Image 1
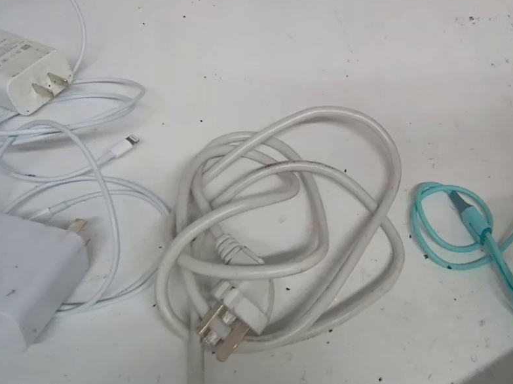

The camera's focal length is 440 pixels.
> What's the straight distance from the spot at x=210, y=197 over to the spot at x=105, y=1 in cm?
I get 22.7cm.
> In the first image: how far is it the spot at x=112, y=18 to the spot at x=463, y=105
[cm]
Approximately 30.7cm.
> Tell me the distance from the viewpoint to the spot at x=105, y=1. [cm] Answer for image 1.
Close to 42.2cm.
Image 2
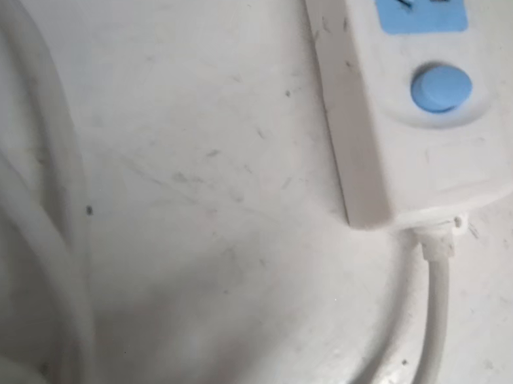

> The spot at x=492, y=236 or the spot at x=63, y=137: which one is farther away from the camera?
Looks like the spot at x=492, y=236.
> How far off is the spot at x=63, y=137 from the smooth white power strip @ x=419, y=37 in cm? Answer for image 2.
~10.2cm
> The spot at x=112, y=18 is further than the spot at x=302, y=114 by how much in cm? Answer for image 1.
Around 7.8cm, I think.
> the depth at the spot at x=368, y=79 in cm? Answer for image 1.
Maybe 36.6cm.
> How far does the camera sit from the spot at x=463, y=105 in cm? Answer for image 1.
I'd say 34.9cm.
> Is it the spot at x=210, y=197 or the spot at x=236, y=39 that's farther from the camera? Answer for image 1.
The spot at x=236, y=39 is farther.
